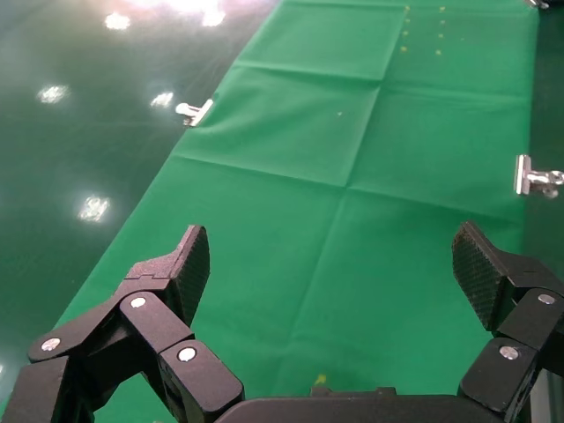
Which of point (412, 91) and point (389, 196) is at the front, depth-wise? point (389, 196)
Need depth of point (10, 345) from the camera. Roughly is fine. approximately 52 cm
Roughly how far is point (25, 242) from point (389, 196) in the actual scene? Roughly is fine. approximately 56 cm
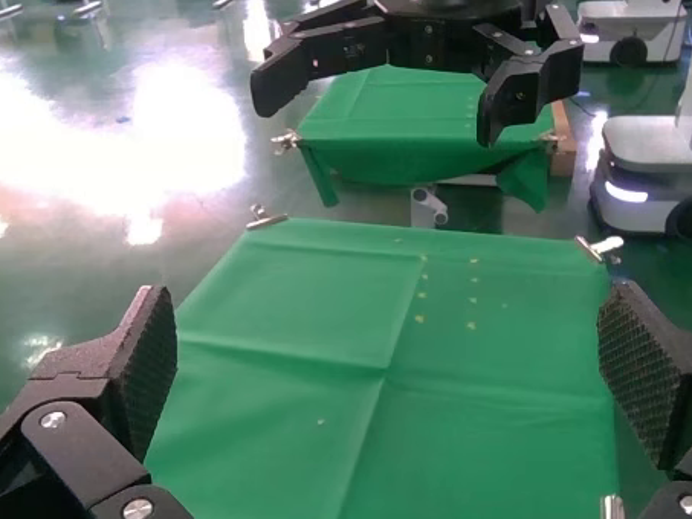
Which of point (555, 495) and point (245, 296) is at the front, depth-wise? point (555, 495)
Need depth of point (375, 144) from the camera. Roughly is fine. approximately 143 cm
Roughly how far is point (266, 486) from point (659, 57) in the actual scene? Roughly is fine. approximately 355 cm
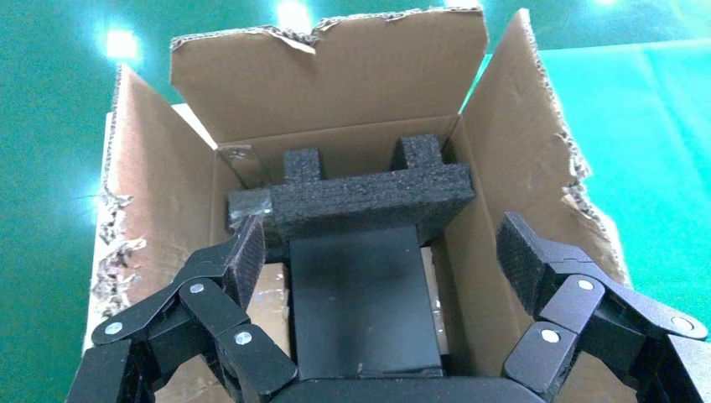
Need depth of point (642, 209) from the camera. Roughly is fine. approximately 43 cm
Roughly how far is point (130, 38) from point (604, 138) in the actual scene? Roughly is fine. approximately 64 cm
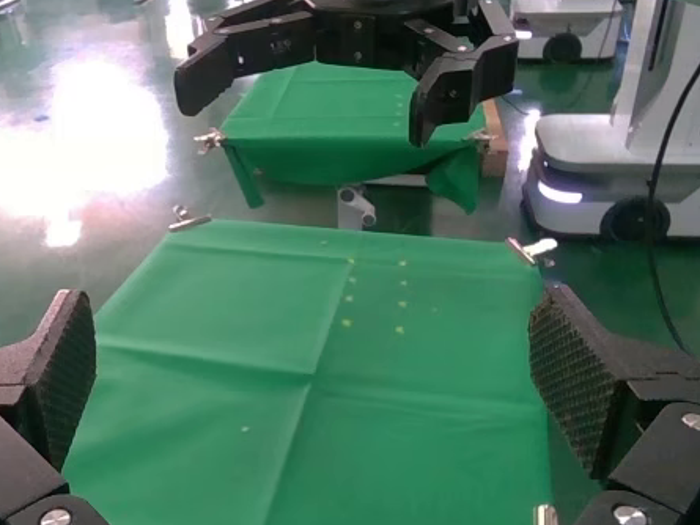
Need depth of point (106, 316) from the camera. Roughly is fine. approximately 87 cm
Roughly how far is point (254, 252) from point (554, 36) in the actual scene? Roughly is fine. approximately 302 cm
